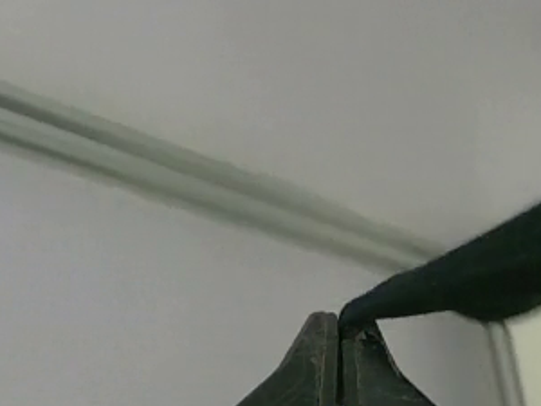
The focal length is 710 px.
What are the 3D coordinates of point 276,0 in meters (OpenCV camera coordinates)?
(0.004, -0.110, 0.393)

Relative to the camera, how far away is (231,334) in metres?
0.49

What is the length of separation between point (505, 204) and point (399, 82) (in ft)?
0.58

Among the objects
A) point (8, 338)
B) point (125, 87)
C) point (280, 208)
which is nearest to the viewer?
point (8, 338)

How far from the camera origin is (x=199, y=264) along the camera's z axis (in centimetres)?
50.2

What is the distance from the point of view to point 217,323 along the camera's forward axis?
49.0 cm

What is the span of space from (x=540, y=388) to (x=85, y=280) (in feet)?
1.23

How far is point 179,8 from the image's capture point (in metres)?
0.40

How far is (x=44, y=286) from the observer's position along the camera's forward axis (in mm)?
425

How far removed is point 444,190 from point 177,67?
9.06 inches

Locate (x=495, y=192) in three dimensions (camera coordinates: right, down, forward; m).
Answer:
(0.178, -0.009, 0.544)

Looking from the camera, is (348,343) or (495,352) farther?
(495,352)

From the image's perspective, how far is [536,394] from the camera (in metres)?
0.56

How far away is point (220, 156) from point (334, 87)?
0.336 feet

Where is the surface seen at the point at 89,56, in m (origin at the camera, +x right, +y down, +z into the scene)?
(-0.105, -0.085, 0.428)

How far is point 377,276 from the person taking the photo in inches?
23.91

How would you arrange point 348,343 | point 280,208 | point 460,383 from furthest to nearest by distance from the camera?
point 460,383 → point 280,208 → point 348,343

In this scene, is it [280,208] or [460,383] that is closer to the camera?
[280,208]

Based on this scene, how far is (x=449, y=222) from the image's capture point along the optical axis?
58.3 centimetres

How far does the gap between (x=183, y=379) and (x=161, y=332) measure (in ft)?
0.11

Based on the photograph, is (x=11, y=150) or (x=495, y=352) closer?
(x=11, y=150)

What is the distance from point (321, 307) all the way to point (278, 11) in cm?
24.9

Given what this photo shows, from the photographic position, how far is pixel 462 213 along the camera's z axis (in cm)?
56.9
